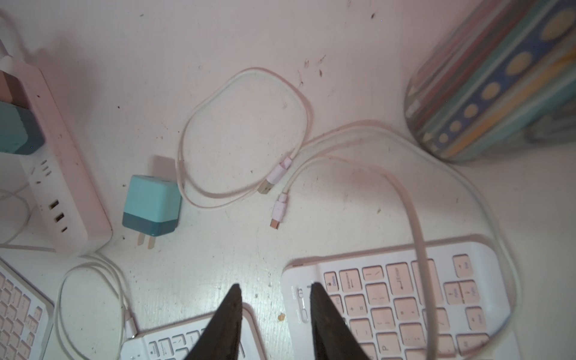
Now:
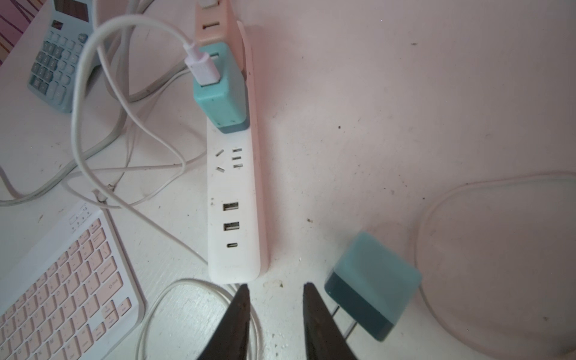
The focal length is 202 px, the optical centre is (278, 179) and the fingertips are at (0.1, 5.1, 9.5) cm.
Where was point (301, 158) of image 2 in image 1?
[105, 144]
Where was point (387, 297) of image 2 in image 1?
[153, 209]
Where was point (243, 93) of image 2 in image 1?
[19, 119]
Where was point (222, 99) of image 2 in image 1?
out of view
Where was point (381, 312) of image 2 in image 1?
[151, 220]
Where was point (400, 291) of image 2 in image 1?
[158, 201]
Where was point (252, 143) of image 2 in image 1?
[52, 152]
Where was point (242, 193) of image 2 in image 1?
[58, 191]
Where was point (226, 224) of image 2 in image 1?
[55, 218]
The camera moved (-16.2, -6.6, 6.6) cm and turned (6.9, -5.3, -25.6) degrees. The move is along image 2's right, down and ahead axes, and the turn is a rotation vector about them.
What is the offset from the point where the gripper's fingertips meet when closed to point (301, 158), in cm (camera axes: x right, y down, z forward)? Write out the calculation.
Same point in image 1: (105, 144)
Lens distortion: small
Without the rotation = (105, 144) rotated by (-6.9, 5.3, 25.6) degrees = (163, 109)
Shift in x = 163 - 301 = -138 px
Pixels from centre = 163 - 278 = -115 px
Depth = (focal length * move right - pixels from centre * move ahead) / shift = (202 * (-16.2) - (-115) * 6.6) / (-138) = (-3272.4 - (-759)) / (-138) = -2513.4 / (-138) = 18.2 cm
Right of the camera = (x - centre x) * depth / focal length = (301 - 278) * 18.2 / 202 = 2.1 cm
Down from the camera = (y - centre y) * depth / focal length = (158 - 179) * 18.2 / 202 = -1.9 cm
Offset = (right, down, depth) - fingertips = (2.1, -1.9, 18.2) - (0.1, 5.1, 9.5) = (2.0, -7.0, 8.7) cm
Between the fingers? no
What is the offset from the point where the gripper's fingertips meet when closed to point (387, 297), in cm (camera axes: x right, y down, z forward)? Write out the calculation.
Same point in image 1: (153, 209)
Lens distortion: small
Without the rotation = (153, 209) rotated by (-6.9, 5.3, 25.6) degrees = (170, 180)
Shift in x = 170 - 387 = -217 px
Pixels from centre = 170 - 278 = -108 px
Depth = (focal length * move right - pixels from centre * move ahead) / shift = (202 * (-16.2) - (-108) * 6.6) / (-217) = (-3272.4 - (-712.8)) / (-217) = -2559.6 / (-217) = 11.8 cm
Right of the camera ~ 6.4 cm
Down from the camera ~ 6.5 cm
Offset = (right, down, depth) - fingertips = (6.4, 6.5, 11.8) - (0.1, 5.1, 9.5) = (6.3, 1.4, 2.3) cm
Between the fingers? no
